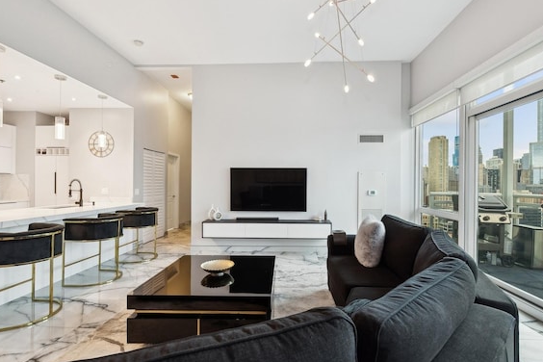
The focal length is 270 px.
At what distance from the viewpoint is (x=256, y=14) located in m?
3.53

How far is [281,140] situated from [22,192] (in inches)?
218

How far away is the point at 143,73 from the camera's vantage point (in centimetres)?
534

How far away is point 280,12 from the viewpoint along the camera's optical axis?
345 centimetres

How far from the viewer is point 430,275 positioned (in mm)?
1004

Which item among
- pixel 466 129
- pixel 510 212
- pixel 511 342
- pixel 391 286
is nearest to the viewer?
pixel 511 342

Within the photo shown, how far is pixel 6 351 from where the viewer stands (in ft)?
6.41

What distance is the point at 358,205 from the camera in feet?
15.5

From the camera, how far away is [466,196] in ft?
11.0

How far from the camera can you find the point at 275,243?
4.85 metres

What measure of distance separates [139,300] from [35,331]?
1114 millimetres

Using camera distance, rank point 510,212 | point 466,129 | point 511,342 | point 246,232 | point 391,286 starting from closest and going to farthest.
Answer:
point 511,342 → point 391,286 → point 510,212 → point 466,129 → point 246,232

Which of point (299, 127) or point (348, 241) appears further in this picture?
point (299, 127)

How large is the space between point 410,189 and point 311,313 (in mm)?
4731

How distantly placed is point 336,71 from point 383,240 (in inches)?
135

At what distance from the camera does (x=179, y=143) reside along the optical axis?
7406 mm

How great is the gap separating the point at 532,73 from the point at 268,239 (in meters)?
3.95

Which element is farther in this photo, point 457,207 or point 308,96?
point 308,96

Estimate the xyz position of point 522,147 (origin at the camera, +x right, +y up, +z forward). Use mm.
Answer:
(2440, 322, 2590)

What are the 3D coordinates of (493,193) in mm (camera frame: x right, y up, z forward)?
(2506, -136, 3006)

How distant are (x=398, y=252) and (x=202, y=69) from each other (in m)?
4.41

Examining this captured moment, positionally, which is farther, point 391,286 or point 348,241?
point 348,241

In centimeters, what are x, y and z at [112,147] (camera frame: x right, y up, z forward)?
(-285, 59, 502)
